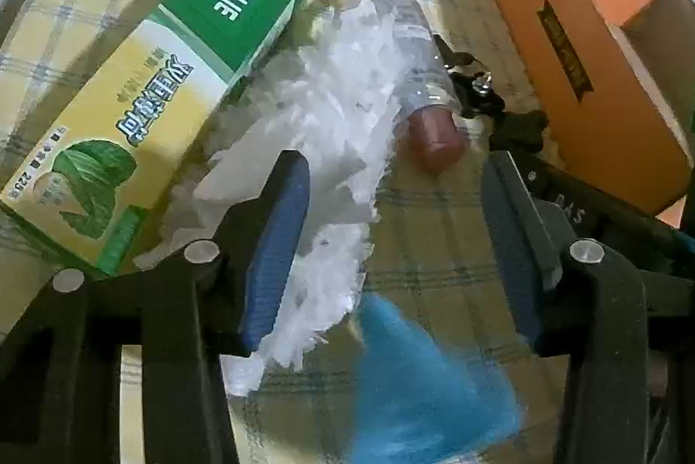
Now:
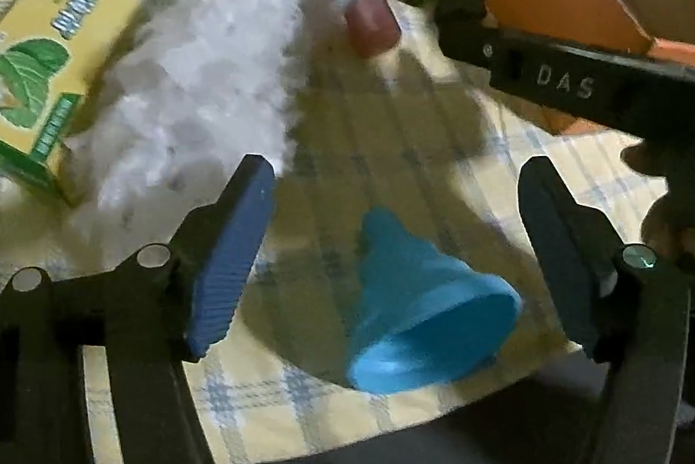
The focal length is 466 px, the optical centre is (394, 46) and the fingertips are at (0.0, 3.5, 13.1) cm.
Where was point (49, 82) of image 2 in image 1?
[115, 191]
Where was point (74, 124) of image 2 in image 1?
[141, 241]
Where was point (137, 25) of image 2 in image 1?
[206, 136]
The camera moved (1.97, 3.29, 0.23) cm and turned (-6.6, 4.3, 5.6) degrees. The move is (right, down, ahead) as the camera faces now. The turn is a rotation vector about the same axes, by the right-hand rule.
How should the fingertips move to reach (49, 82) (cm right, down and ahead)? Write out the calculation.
Same point in image 1: (115, 191)
Lens distortion: too large to triangulate
Depth by eye ≈ 13.4 cm
Right of the camera ≈ -12.5 cm
Down from the camera ≈ 1.3 cm
From the fingertips = (right, down, depth) − fingertips = (-12.5, 1.3, 13.4) − (0.0, 3.5, 13.1) = (-12.5, -2.2, 0.3) cm
Between the fingers? no
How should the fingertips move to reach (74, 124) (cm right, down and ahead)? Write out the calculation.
Same point in image 1: (141, 241)
Lens distortion: too large to triangulate
Depth by eye ≈ 13.3 cm
Right of the camera ≈ -11.2 cm
Down from the camera ≈ 2.7 cm
From the fingertips = (right, down, depth) − fingertips = (-11.2, 2.7, 13.3) − (0.0, 3.5, 13.1) = (-11.2, -0.8, 0.2) cm
Between the fingers? no
